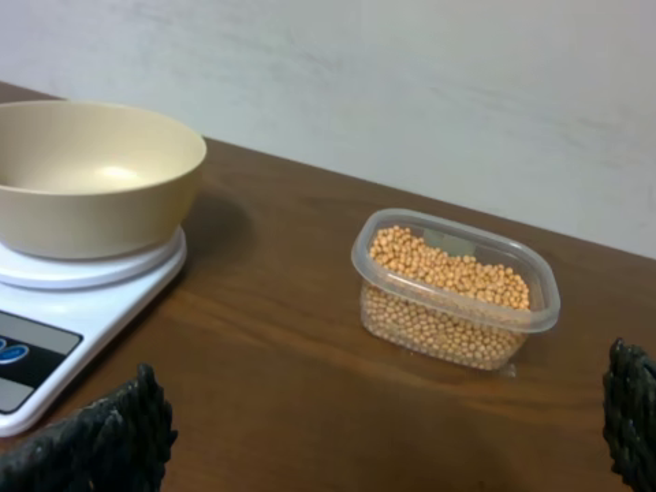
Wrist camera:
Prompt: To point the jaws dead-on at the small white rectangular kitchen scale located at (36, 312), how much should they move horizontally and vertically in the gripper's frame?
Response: 0.214 m to the left / 0.083 m down

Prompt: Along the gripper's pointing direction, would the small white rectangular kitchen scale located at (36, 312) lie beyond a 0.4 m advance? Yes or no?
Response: no

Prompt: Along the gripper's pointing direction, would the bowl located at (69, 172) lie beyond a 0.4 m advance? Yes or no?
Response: no

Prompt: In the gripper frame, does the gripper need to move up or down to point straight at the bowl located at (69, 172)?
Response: down

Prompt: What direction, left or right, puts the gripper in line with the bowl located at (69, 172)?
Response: left

